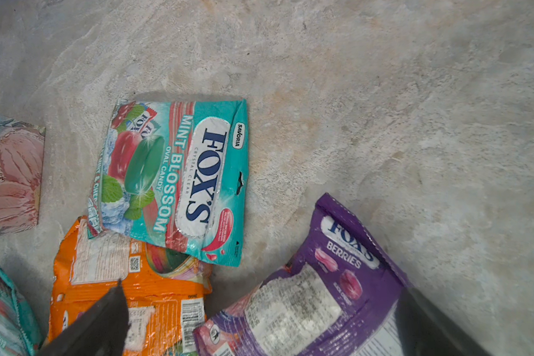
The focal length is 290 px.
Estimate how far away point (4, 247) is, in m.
0.328
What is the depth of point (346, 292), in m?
0.177
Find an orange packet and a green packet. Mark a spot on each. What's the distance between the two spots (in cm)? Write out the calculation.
Orange packet: pixel (164, 278), depth ≈ 23.1 cm
Green packet: pixel (167, 195), depth ≈ 23.8 cm
Offset in the image plane ≈ 6.1 cm
Depth offset = 23.8 - 23.1 = 0.7 cm
Total distance = √(offset in the image plane² + depth offset²) = √(6.1² + 0.7²) = 6.1 cm
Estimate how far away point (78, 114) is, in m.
0.338
